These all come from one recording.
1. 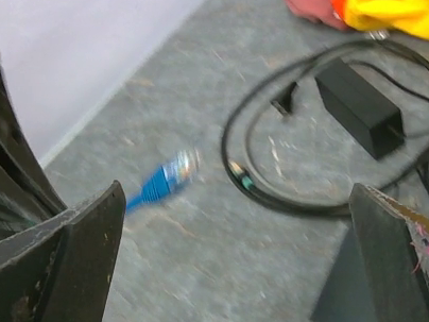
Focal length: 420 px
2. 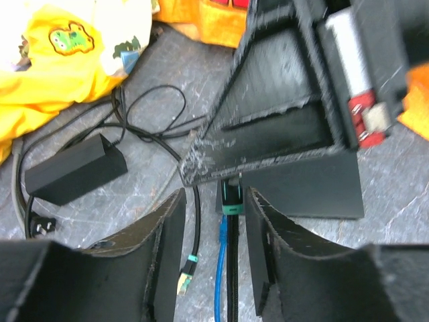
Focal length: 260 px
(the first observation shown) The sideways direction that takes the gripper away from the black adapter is left.
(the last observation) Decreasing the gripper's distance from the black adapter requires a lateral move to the left.
